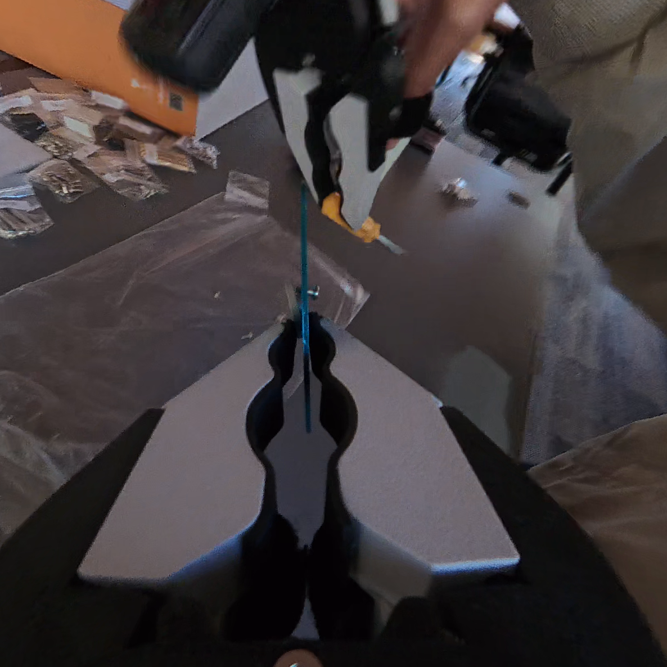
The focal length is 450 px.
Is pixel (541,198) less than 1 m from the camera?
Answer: yes
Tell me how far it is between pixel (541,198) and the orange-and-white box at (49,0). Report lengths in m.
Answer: 0.633 m
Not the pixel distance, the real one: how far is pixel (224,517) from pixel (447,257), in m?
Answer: 0.449 m
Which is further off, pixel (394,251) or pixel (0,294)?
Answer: pixel (394,251)
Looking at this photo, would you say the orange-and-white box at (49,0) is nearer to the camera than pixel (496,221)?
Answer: yes
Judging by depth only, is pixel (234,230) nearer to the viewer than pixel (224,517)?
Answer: no
